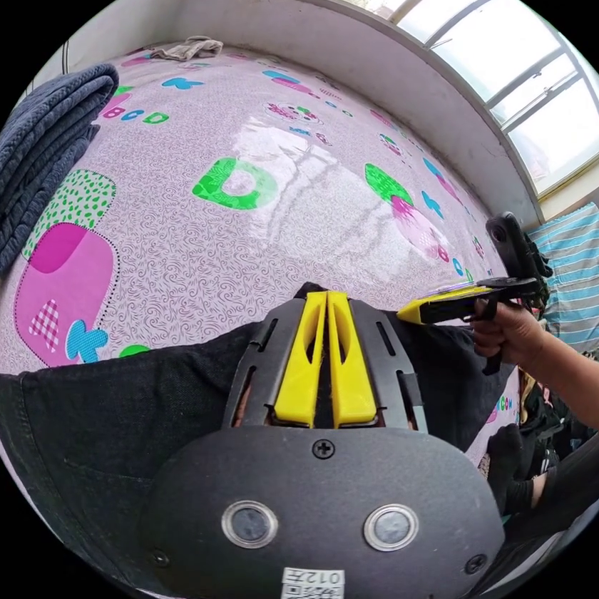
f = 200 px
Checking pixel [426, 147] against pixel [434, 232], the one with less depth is pixel [434, 232].
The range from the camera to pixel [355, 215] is 10.1 inches.
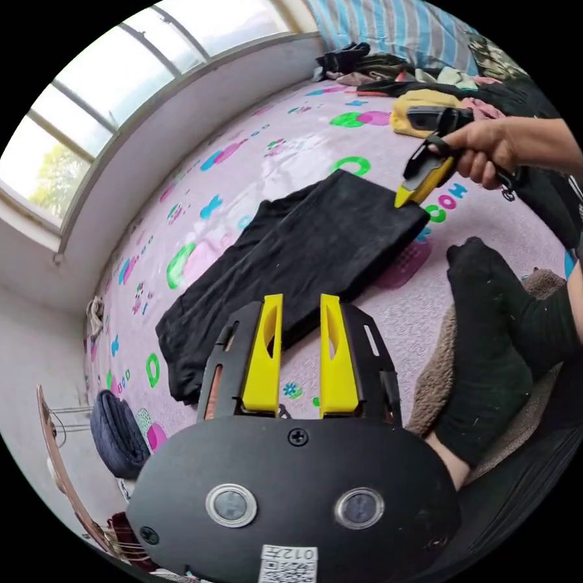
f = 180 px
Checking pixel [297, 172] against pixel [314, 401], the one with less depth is pixel [314, 401].
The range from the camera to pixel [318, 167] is 14.7 inches.
